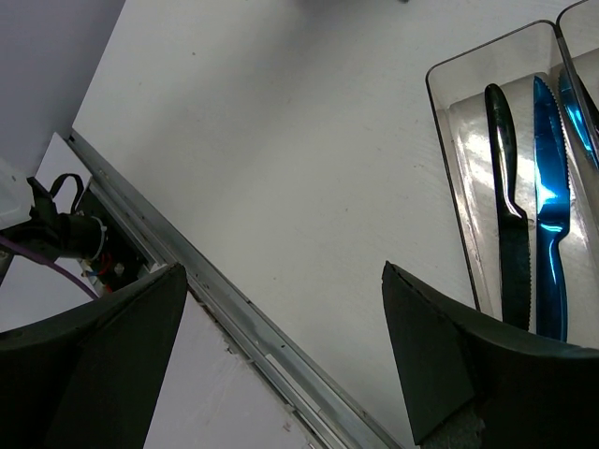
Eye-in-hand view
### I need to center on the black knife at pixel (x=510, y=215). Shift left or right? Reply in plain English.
To line up with the black knife at pixel (x=510, y=215), the gripper must shift right.

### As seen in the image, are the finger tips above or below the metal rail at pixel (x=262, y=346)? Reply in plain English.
In the image, the finger tips are above the metal rail at pixel (x=262, y=346).

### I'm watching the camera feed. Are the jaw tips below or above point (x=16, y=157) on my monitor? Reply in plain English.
In the frame, the jaw tips are below point (x=16, y=157).

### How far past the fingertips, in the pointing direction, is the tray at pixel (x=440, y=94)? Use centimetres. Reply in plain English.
Only counting the approach direction, the tray at pixel (x=440, y=94) is forward of the fingertip plane by 20.4 cm.

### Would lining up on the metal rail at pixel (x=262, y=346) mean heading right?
No.

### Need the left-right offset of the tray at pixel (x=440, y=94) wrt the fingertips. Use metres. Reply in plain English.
The left-right offset of the tray at pixel (x=440, y=94) with respect to the end effector is 0.124 m right.

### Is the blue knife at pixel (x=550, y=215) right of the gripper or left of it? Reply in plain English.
To bring the tool in line with the blue knife at pixel (x=550, y=215), nudge it right.

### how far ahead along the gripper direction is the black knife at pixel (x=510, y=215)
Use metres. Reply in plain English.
The gripper's remaining advance to be level with the black knife at pixel (x=510, y=215) is 0.094 m.

